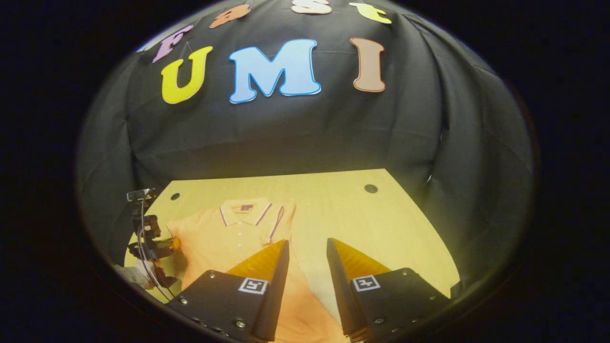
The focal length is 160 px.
Between the spot at <208, 204> and the spot at <346, 163>, the greater distance from the camera belongs to the spot at <346, 163>.
Given the spot at <279, 94> and the spot at <271, 146>, the farther one from the lens is the spot at <271, 146>.
The image puts the spot at <219, 116> at a depth of 0.506 meters.
A straight line from the spot at <245, 109> to the spot at <346, 163> would be 0.488 meters long.
A straight line from the spot at <271, 146> to the spot at <219, 116> would be 0.265 meters long.
The spot at <245, 109> appears at a camera distance of 0.501 meters.
From the viewpoint of this photo, the spot at <313, 121> is 0.540 meters away.
